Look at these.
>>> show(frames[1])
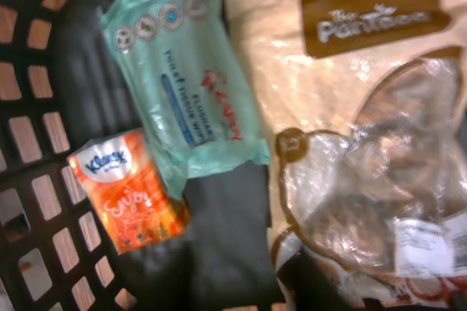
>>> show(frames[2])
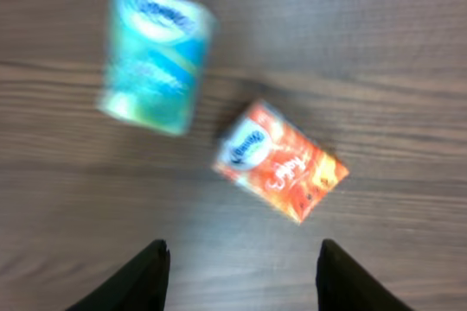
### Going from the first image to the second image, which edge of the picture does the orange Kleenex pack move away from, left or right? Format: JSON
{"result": "left"}

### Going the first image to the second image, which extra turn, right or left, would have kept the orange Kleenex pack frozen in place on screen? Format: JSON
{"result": "right"}

